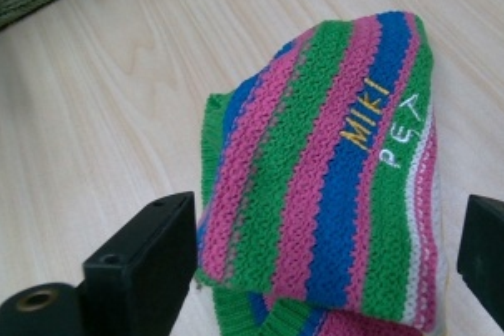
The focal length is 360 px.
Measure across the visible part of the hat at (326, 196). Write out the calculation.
Physical size ≈ 9.4 cm
Edge pixels: (205, 204), (436, 189)
Apparent size = √((436 − 205)² + (204 − 189)²) = 231 px
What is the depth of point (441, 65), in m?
0.202
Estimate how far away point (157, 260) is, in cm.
7.3
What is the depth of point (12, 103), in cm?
25.2
